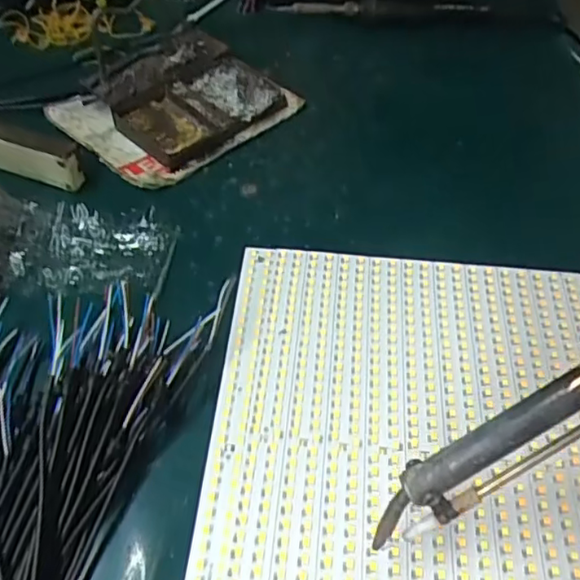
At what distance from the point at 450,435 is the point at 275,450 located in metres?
0.081

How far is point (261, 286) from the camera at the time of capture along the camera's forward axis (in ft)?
1.104

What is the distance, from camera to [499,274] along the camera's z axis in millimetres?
342

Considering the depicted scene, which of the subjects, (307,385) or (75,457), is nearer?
(75,457)

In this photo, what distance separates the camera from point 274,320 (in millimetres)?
323

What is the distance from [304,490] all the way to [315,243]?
0.156 m

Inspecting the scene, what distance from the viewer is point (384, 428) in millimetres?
282

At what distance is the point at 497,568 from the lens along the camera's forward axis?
0.798 ft

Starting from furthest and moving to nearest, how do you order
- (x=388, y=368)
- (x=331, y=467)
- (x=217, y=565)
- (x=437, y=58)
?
(x=437, y=58)
(x=388, y=368)
(x=331, y=467)
(x=217, y=565)

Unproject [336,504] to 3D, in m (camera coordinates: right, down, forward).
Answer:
(0.020, 0.091, 0.259)

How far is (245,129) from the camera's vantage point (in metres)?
0.423

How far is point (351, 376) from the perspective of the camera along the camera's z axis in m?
0.300

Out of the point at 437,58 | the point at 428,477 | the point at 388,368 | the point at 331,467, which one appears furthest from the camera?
the point at 437,58

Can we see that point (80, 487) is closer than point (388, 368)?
Yes

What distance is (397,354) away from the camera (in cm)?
30.9

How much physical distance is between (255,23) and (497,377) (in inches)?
14.50

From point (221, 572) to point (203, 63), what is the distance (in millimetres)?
349

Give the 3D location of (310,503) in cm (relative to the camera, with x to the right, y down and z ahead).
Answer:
(0.9, 9.1, 25.9)

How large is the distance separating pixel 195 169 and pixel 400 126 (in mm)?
169

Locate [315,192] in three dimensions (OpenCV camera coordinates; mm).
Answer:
(17, -64, 397)

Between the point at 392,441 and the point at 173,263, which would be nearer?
the point at 392,441

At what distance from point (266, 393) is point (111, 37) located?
13.51 inches

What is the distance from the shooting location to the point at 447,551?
0.247 meters
